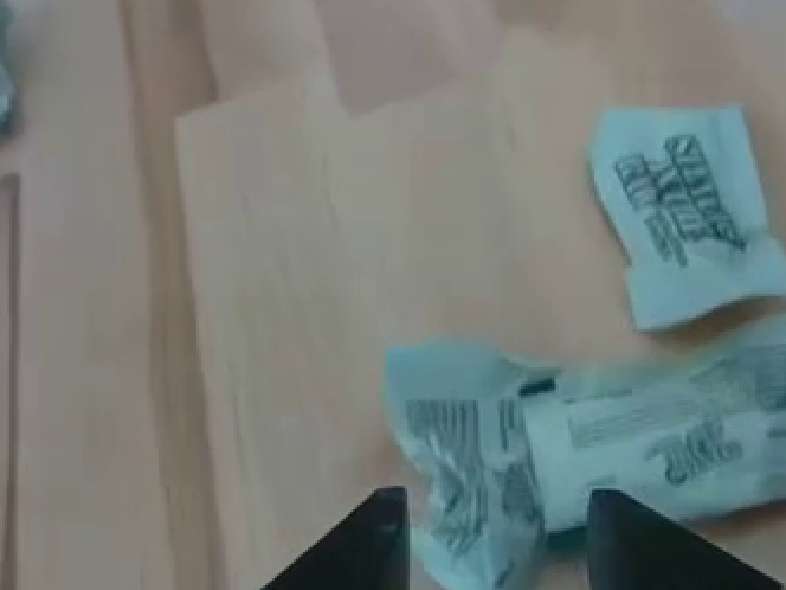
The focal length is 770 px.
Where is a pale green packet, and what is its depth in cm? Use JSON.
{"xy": [673, 157], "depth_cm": 15.7}
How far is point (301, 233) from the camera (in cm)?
17.4
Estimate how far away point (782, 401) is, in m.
0.129
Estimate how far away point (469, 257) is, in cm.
16.3
